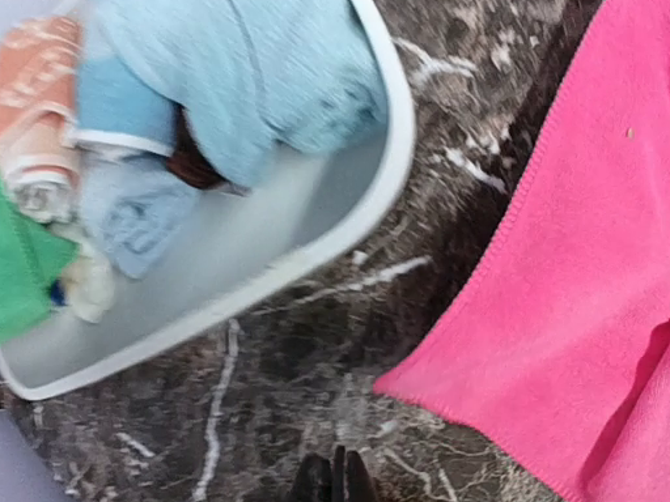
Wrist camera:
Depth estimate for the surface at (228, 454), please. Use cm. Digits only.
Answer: 28.2
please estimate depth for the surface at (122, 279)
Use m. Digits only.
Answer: 0.312
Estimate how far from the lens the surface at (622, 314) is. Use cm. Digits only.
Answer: 18.5
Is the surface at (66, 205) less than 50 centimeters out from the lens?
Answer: Yes
